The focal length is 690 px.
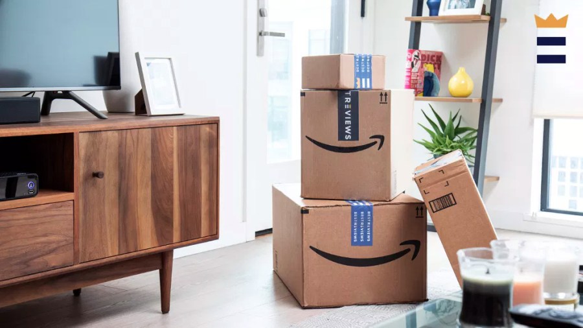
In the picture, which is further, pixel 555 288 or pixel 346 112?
pixel 346 112

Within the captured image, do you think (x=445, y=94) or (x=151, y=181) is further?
(x=445, y=94)

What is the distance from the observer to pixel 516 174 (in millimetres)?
3861

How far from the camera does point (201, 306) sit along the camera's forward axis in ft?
7.99

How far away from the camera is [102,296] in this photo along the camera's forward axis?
2.54 meters

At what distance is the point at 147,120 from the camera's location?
219 cm

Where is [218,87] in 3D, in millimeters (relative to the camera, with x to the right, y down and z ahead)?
(-342, -357, 3240)

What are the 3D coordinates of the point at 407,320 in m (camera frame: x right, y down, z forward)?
(0.22, 0.30, 1.31)

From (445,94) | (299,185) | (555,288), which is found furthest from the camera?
(445,94)

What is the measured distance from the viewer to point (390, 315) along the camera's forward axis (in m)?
2.32

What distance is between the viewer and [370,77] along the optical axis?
2445 mm

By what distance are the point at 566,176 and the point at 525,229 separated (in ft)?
1.24

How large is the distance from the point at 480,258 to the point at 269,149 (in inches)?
101

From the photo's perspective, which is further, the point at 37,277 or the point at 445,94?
the point at 445,94

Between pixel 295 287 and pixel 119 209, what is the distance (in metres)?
0.73

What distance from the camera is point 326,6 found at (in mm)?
3990

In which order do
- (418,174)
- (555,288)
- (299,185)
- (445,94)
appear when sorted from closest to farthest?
1. (555,288)
2. (418,174)
3. (299,185)
4. (445,94)

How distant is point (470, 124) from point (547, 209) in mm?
636

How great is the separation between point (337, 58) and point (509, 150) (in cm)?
184

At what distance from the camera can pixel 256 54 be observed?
136 inches

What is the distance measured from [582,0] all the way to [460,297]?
268 cm

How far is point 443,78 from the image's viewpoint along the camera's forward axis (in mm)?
4098

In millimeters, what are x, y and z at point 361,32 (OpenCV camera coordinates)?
(432, -814, 4285)
